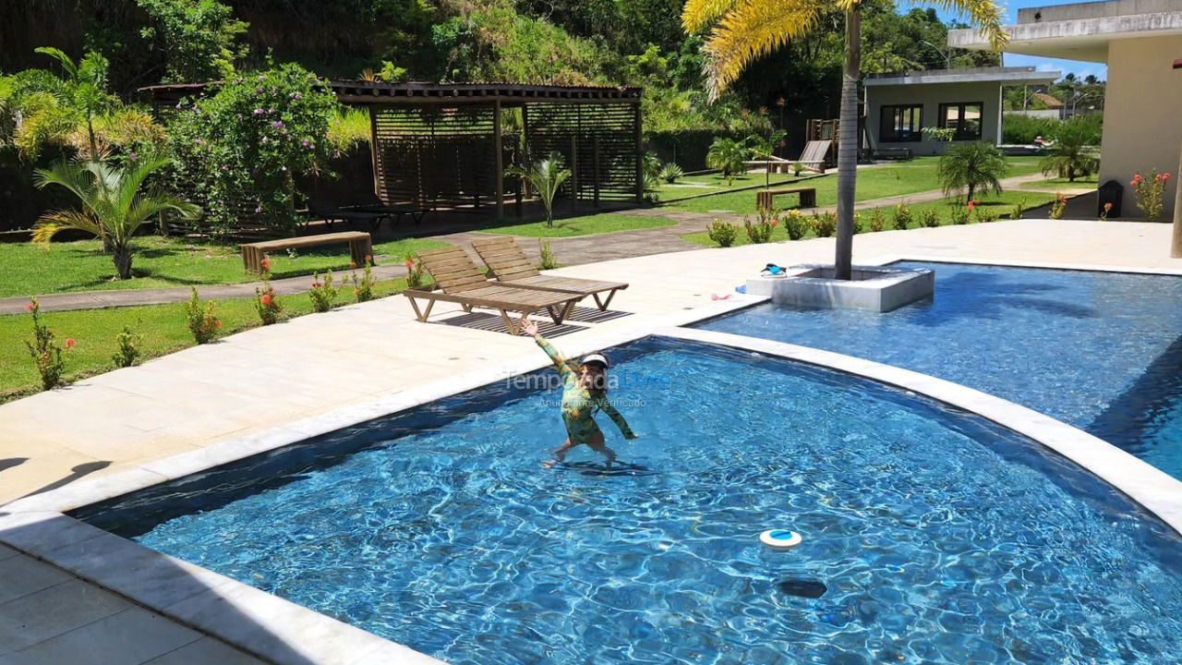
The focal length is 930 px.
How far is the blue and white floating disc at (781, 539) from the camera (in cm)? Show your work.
Edge pixels: (759, 539), (802, 539)
Physical size ≈ 25.5 cm
Size in the image = 802 - 759 = 43 px
Depth = focal length · physical size / size in the image = 930 · 25.5 / 43 = 551.5 cm
